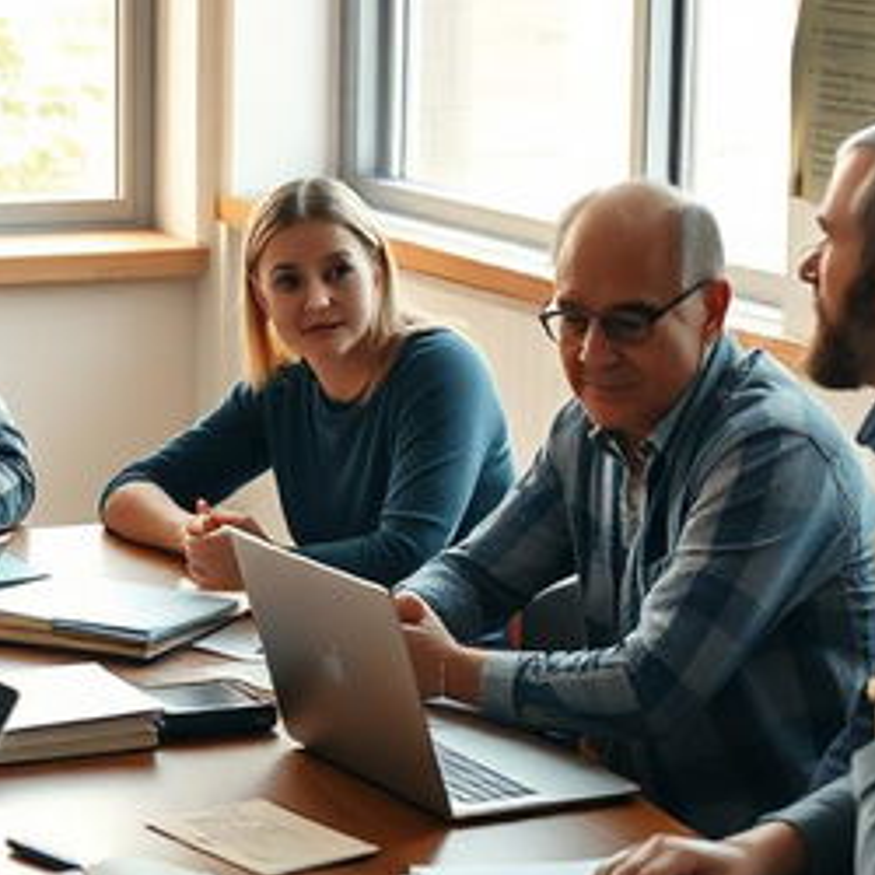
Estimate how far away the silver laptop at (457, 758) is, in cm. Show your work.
Edge pixels: (235, 539), (575, 810)
Physical span across the view ≈ 40.0 cm
Apparent span = √((575 − 235)² + (810 − 539)²) = 435 px
Focal length ≈ 2920 px
Depth = focal length × physical span ÷ apparent span = 2920 × 40.0 ÷ 435 = 268.5 cm
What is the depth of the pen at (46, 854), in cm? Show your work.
Edge pixels: (5, 842), (85, 866)
Physical span across the view ≈ 7.1 cm
Apparent span = √((85 − 5)² + (866 − 842)²) = 84 px
Depth = focal length × physical span ÷ apparent span = 2920 × 7.1 ÷ 84 = 246.8 cm
